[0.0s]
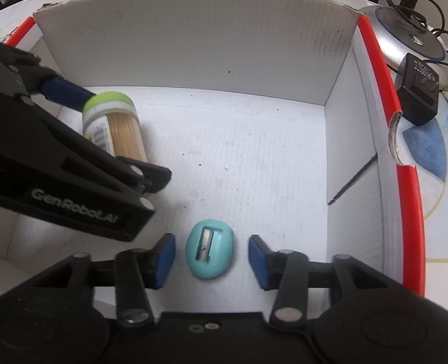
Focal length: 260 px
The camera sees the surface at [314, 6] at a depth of 14.3 cm.
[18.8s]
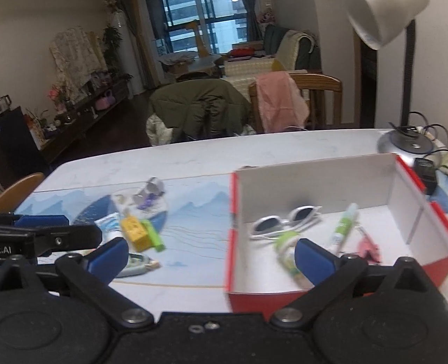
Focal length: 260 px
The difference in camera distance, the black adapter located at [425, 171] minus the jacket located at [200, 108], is -96.7 cm.
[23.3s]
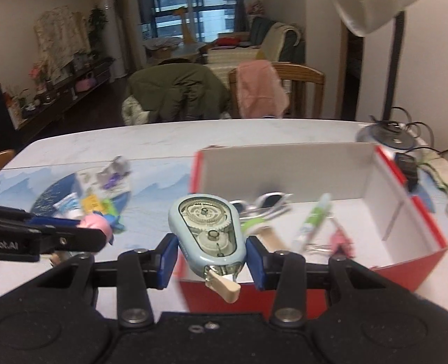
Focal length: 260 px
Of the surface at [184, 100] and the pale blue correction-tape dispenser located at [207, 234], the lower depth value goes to the pale blue correction-tape dispenser located at [207, 234].
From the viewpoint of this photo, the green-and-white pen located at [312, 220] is 36.4 cm away.
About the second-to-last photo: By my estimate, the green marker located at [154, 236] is 44.5 cm from the camera.
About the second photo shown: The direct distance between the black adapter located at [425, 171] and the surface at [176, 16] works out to 511.0 cm.
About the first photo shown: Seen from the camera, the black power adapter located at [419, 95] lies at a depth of 20.4 cm.
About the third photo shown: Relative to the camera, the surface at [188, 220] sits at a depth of 14.8 cm.
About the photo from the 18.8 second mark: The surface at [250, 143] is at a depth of 69.7 cm.
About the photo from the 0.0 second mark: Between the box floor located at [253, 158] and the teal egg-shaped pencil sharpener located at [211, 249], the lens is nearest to the teal egg-shaped pencil sharpener.
